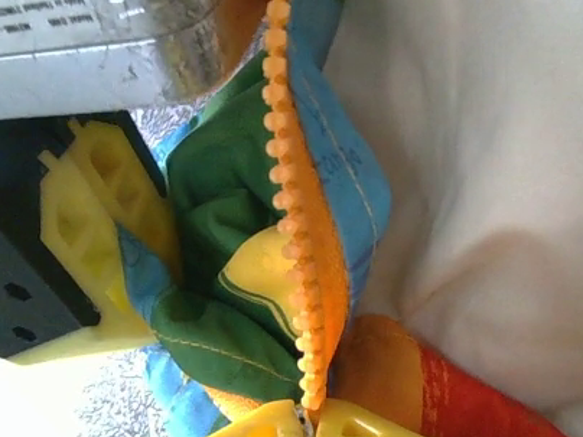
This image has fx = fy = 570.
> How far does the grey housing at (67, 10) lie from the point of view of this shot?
Roughly 65 millimetres.
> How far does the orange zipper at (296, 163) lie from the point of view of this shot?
Roughly 86 millimetres.
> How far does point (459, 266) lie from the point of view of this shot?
Roughly 121 millimetres.
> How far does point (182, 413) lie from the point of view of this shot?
Roughly 144 millimetres.
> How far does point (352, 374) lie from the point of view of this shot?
Roughly 112 millimetres.
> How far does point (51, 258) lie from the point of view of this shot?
Roughly 116 millimetres.
